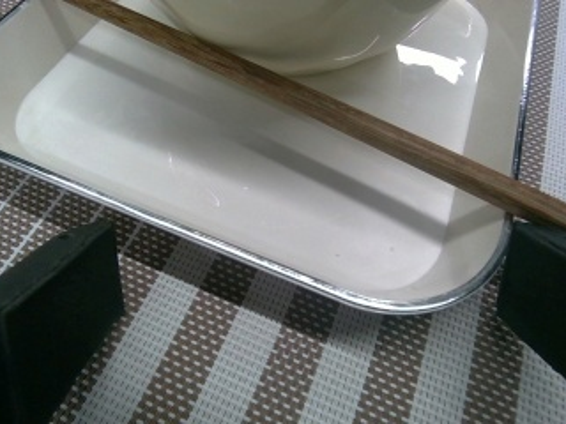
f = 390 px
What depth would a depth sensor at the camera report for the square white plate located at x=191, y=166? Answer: 11 cm
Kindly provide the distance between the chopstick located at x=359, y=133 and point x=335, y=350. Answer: 5 cm
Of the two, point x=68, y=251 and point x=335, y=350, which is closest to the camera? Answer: point x=68, y=251
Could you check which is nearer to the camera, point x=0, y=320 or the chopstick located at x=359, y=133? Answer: point x=0, y=320
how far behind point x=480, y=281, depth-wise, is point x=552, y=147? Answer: 4 cm
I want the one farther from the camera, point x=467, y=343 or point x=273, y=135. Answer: point x=273, y=135
